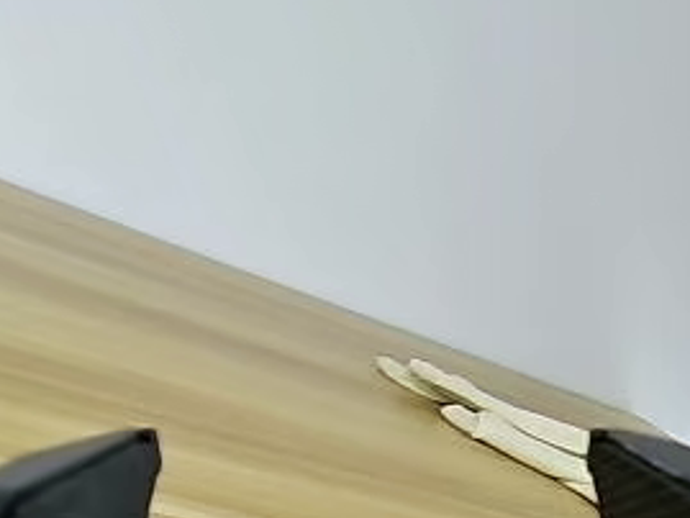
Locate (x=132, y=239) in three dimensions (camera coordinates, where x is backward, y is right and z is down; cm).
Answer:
(-61.2, -16.7, -1.5)

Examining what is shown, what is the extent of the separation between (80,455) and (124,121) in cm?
55.2

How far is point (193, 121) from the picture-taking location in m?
0.618

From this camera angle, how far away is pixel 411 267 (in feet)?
2.368

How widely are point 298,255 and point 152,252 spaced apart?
13.1 cm

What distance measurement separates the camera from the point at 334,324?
2.229 feet

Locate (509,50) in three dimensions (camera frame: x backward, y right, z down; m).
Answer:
(-0.696, 0.135, -0.169)

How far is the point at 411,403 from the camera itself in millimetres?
538

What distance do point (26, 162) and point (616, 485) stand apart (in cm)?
56.9

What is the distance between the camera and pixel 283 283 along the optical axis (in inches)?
27.21

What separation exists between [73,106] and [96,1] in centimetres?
7.2

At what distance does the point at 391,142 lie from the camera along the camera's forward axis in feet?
2.233

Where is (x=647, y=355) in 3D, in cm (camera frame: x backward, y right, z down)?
(-83.5, 31.8, 10.3)

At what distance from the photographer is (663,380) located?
2.782 ft

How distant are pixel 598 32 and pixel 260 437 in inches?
20.67

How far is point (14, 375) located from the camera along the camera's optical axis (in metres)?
0.298

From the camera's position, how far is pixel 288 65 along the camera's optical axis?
0.631 meters
